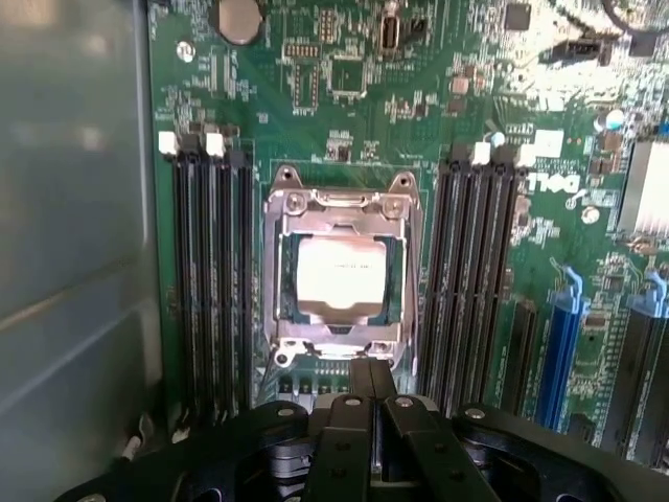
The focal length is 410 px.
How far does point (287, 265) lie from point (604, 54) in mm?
173

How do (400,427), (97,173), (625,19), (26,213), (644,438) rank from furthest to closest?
(644,438), (625,19), (97,173), (26,213), (400,427)

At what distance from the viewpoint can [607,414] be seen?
22.5 cm

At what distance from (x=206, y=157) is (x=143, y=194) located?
0.119 feet

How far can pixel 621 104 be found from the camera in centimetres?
18.8

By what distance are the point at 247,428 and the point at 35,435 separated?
8.3 cm

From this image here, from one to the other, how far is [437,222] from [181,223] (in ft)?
0.40

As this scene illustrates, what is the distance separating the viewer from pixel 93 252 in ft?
0.50

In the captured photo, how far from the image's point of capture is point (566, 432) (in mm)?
227

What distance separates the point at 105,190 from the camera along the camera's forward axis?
158mm

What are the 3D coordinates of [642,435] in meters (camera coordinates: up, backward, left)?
(-0.099, -0.225, -0.171)

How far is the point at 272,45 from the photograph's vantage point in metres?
0.18

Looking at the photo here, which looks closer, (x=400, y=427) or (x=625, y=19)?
(x=400, y=427)

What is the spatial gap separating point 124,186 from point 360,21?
0.408ft

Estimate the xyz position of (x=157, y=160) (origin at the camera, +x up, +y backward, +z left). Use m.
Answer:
(0.044, -0.190, 0.082)

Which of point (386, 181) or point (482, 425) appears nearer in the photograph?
point (482, 425)

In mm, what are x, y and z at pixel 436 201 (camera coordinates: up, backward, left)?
(26, -196, -49)

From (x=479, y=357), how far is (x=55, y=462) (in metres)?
0.19

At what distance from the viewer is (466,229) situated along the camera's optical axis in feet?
0.65

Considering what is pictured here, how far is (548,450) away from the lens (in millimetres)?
86

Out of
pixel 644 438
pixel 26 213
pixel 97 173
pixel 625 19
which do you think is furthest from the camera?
pixel 644 438

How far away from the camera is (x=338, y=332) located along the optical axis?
205 millimetres
